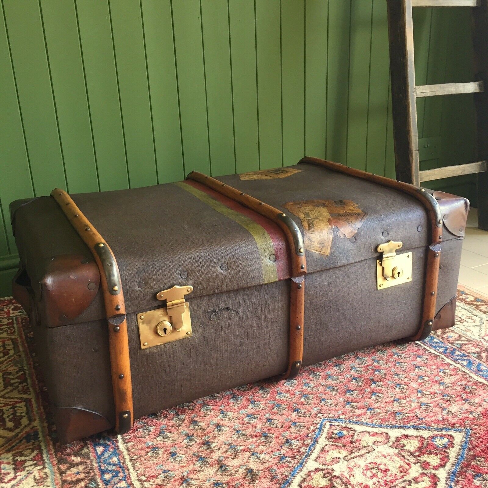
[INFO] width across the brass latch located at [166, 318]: 8cm.
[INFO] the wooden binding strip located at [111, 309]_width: 3cm.
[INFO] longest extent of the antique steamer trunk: 83cm.
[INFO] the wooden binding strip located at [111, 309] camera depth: 134cm.
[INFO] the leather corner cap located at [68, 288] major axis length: 13cm.
